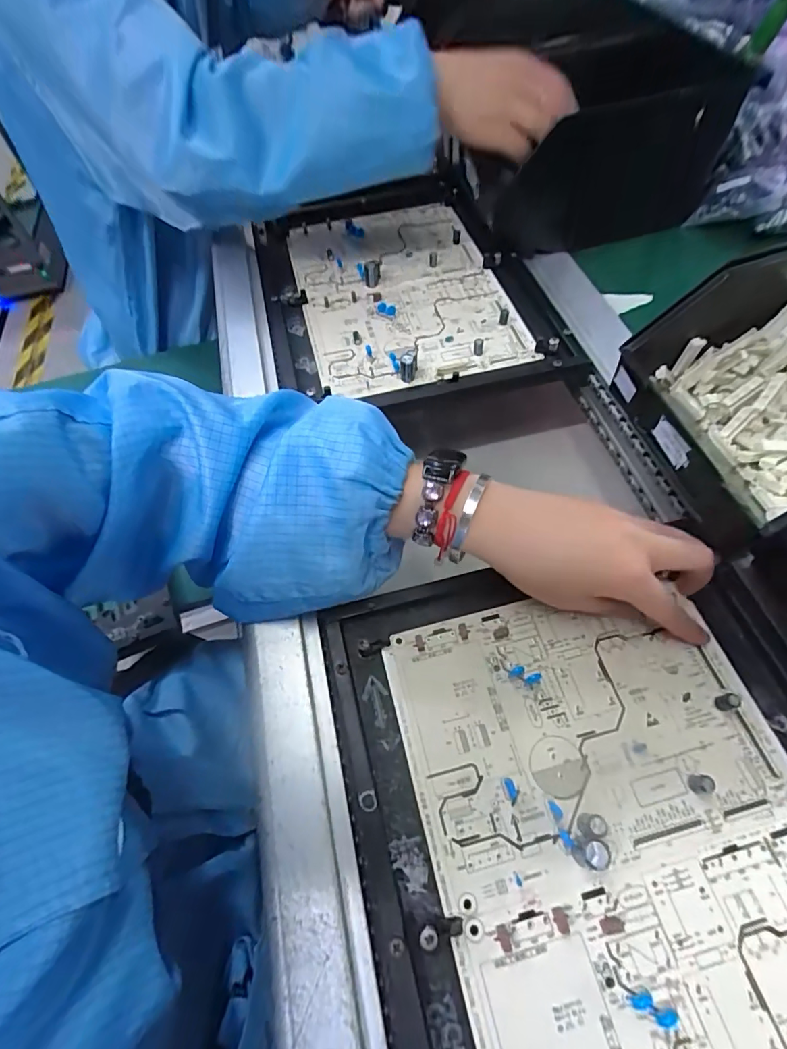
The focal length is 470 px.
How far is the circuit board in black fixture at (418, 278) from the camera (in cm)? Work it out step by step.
Edges: (275, 369), (561, 318)
Actual span ~ 29.7 cm
Span in the image = sqrt((561 - 275)**2 + (369 - 318)**2) = 291 px
Depth = focal length * actual span / span in the image = 470 * 29.7 / 291 = 48.0 cm
